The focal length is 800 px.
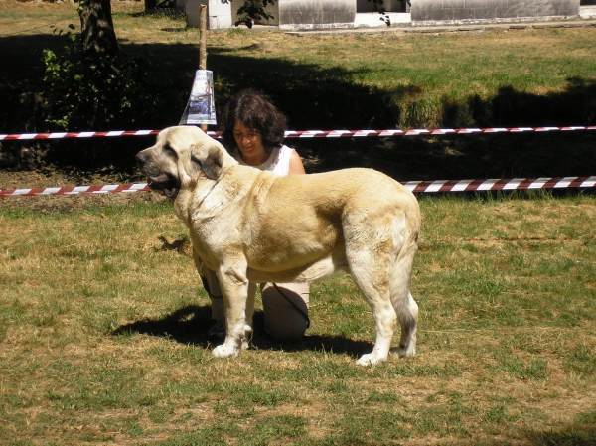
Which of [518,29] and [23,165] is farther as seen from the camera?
[518,29]

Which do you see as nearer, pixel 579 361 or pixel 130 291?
pixel 579 361

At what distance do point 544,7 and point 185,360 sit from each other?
73.5 feet

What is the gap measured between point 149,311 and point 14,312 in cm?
114

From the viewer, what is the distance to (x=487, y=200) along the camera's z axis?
1059 cm

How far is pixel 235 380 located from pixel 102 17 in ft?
30.8

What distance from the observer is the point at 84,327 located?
6547 mm

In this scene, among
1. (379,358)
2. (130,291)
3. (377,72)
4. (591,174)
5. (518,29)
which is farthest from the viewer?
(518,29)

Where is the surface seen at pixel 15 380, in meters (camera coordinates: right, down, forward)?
(-1.91, 1.07, 5.41)

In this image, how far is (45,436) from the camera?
4586 millimetres

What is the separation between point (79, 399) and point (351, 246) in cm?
201

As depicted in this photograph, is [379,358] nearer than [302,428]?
No

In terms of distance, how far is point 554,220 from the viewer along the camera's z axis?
984 centimetres

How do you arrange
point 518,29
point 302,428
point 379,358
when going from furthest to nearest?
point 518,29, point 379,358, point 302,428

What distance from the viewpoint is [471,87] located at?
15.3 m

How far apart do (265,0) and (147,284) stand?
530cm

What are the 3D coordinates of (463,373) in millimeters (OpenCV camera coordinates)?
(1147, 1047, 5547)

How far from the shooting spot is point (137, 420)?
4.79 meters

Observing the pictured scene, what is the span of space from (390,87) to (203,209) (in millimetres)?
10231

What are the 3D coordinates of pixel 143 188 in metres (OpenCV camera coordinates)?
(-1.86, -0.42, 9.61)

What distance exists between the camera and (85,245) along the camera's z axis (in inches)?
347

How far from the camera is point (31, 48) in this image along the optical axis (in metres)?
18.2

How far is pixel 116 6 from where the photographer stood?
100ft
